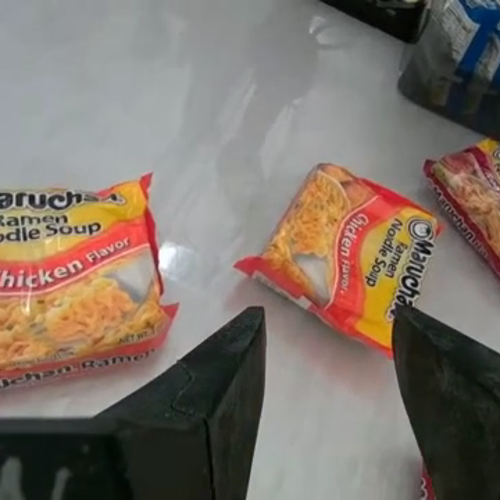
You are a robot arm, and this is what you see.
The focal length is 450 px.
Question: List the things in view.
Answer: Ramen noodle packets, dark containers, black gripper fingers, pale surface

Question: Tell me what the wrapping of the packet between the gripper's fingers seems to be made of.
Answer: It seems to be made of thin, shiny plastic film.

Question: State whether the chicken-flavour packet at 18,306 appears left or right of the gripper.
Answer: My answer: left.

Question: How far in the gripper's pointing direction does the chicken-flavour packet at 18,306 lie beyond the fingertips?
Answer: Something like 94 mm.

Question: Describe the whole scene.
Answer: Several packets of Maruchan ramen lie spread out on a shiny, pale grey surface, with two of them clearly labelled chicken flavor. Two black gripper fingers reach in from the bottom, with one packet lying just beyond the gap between them. Dark containers, one with something blue and white, sit partly in view at the top right.

